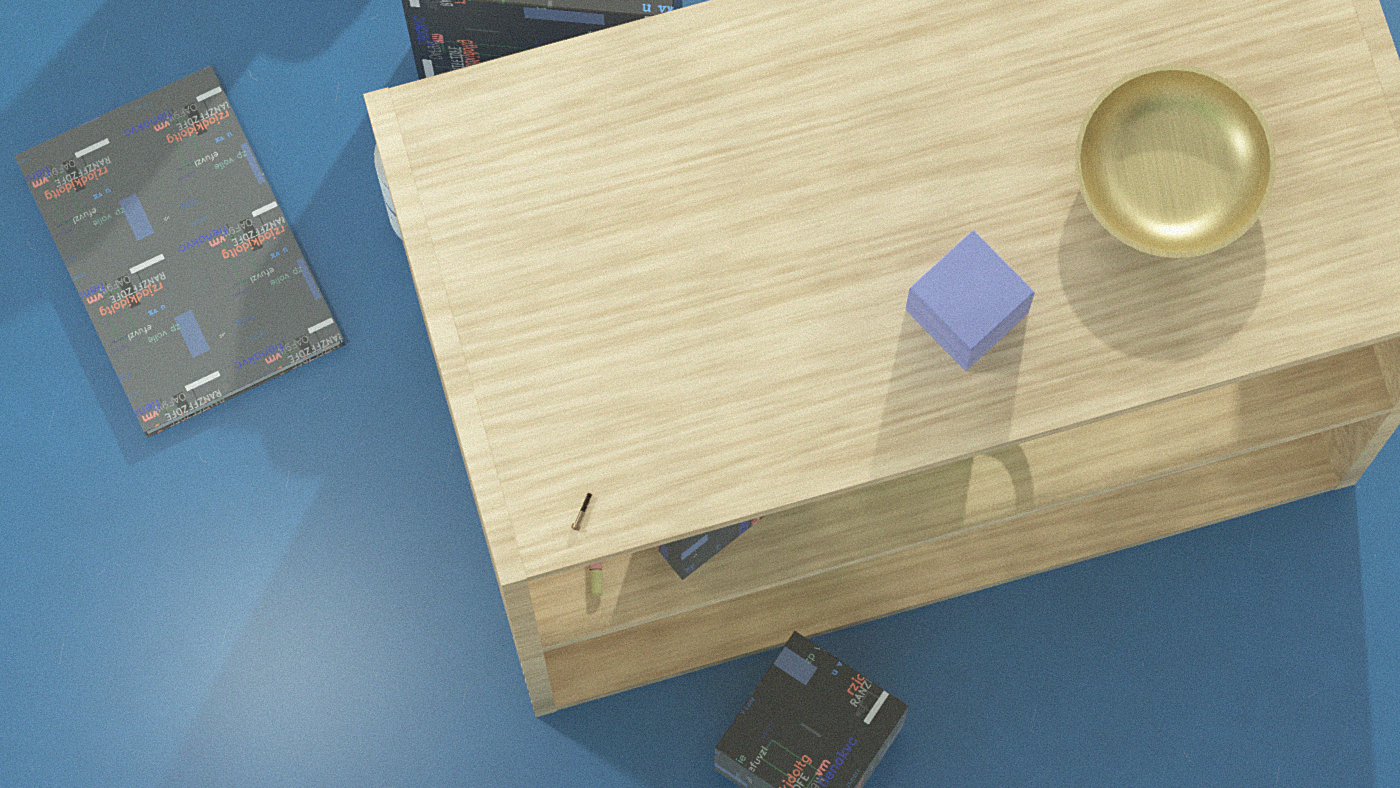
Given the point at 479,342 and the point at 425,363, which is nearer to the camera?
the point at 479,342

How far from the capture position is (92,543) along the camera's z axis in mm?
2550

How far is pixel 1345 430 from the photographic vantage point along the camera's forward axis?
2479 millimetres

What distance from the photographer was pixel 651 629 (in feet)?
8.279

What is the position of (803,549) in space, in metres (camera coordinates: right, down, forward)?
(0.058, 0.087, 2.321)

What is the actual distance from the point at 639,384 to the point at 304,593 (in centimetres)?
48.4

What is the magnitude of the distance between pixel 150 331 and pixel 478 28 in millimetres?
290

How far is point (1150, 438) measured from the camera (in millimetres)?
2335

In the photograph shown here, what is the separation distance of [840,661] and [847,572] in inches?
4.09

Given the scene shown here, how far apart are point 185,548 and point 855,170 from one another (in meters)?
0.599

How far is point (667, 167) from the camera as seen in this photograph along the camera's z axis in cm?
215.3

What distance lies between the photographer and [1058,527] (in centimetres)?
253.8

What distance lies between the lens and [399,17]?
2.627 metres

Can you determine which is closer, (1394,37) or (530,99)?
(530,99)

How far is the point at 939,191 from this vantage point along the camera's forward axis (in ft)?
7.052

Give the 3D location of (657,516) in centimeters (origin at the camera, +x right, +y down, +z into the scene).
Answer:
(-2.2, 6.2, 211.0)

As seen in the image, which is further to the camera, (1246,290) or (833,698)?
(833,698)
